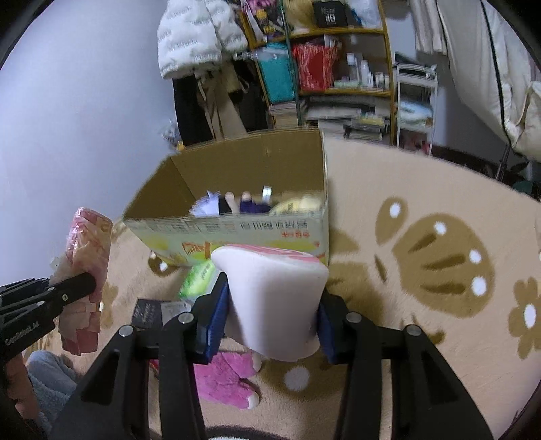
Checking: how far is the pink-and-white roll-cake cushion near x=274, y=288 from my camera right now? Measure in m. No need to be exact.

0.09 metres

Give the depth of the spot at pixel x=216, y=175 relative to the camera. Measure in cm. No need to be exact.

32 centimetres

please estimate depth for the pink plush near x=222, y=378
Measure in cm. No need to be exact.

15 centimetres

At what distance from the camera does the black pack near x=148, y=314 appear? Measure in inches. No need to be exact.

9 inches

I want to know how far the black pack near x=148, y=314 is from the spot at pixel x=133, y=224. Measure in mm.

118 millimetres

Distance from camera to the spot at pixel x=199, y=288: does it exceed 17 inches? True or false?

false

